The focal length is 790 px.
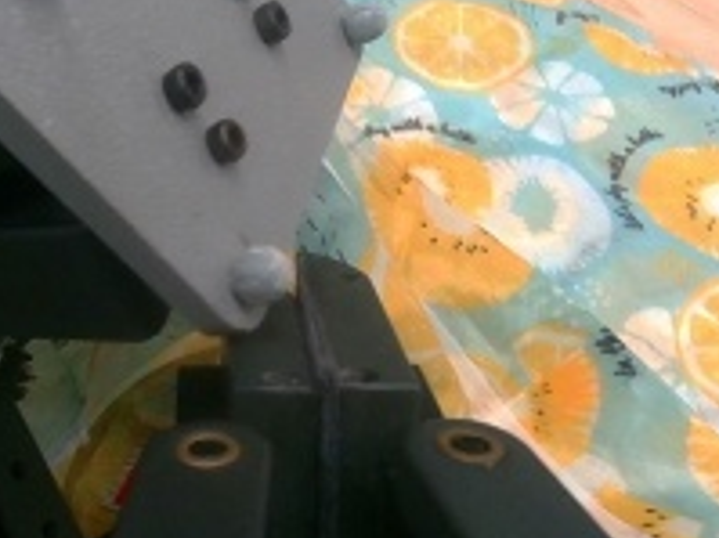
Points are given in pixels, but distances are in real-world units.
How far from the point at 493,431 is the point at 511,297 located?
0.17 meters

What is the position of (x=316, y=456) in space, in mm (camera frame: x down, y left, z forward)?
(20, 5, 82)

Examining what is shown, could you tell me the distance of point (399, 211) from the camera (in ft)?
0.86

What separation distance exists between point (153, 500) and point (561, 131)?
0.25 m

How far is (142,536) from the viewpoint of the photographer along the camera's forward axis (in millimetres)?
59

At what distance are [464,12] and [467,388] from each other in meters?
0.17

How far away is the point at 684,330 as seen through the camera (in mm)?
246

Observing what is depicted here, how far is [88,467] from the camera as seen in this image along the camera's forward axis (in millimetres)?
181

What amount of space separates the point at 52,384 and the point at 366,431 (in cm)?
13.4

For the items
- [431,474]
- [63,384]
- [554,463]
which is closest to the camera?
[431,474]

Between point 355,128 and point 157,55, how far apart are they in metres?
0.20

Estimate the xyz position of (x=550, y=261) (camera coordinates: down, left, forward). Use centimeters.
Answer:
(-0.2, -5.7, 25.6)

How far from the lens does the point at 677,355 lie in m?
0.24

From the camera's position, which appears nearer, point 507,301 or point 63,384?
point 63,384

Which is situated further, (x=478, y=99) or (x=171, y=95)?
(x=478, y=99)

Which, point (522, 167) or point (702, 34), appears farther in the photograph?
point (702, 34)

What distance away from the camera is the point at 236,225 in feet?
0.34

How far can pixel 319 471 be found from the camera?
8.2 centimetres

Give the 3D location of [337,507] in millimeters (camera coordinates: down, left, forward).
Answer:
(25, 2, 82)

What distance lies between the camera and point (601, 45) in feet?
1.04

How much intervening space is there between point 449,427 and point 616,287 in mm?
185

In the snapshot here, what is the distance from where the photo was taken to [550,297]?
24.8 centimetres

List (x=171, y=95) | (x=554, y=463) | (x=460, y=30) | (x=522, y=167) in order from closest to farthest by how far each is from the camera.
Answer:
(x=171, y=95) → (x=554, y=463) → (x=522, y=167) → (x=460, y=30)
